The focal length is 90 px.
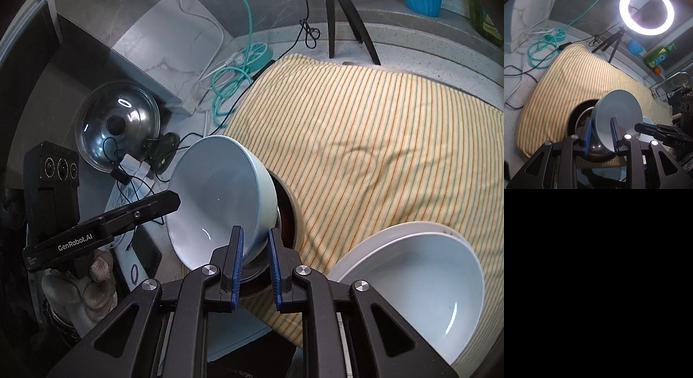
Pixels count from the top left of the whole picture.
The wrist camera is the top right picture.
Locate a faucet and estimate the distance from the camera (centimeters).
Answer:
(667, 79), 42.0 centimeters

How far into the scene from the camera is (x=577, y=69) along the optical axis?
11.67 inches

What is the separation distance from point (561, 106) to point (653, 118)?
18.15 inches

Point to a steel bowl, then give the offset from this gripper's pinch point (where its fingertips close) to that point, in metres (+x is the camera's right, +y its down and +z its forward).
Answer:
(579, 116), offset (-0.040, 0.004, 0.037)

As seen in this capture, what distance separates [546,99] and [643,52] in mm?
701

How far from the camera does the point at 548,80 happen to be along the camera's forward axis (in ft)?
0.751

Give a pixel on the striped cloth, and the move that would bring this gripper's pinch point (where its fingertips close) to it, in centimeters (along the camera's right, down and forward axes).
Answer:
(568, 87), offset (-9.4, -5.9, 12.4)

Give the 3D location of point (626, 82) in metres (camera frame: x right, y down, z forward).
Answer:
(0.136, -0.059, 0.416)

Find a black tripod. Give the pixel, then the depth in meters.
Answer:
(610,42), 0.410 meters

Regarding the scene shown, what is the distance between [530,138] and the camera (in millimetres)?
145

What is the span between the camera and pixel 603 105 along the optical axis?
0.503 ft

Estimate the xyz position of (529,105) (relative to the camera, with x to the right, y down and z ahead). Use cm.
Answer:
(-17.3, 2.7, 17.4)

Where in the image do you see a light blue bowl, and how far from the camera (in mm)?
(617, 112), 171 mm

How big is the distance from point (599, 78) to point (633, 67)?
362 millimetres

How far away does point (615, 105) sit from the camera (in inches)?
6.52

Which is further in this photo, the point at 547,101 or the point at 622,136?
the point at 547,101

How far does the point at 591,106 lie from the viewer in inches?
7.36

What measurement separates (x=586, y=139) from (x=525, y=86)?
263 millimetres

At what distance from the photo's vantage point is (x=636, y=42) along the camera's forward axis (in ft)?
1.665

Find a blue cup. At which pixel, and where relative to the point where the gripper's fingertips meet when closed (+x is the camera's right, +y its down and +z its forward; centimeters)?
[634,47], offset (21.4, -32.9, 33.0)

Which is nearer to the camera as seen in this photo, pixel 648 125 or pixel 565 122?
pixel 648 125

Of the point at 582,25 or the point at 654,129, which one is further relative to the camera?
the point at 582,25

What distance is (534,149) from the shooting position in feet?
0.455
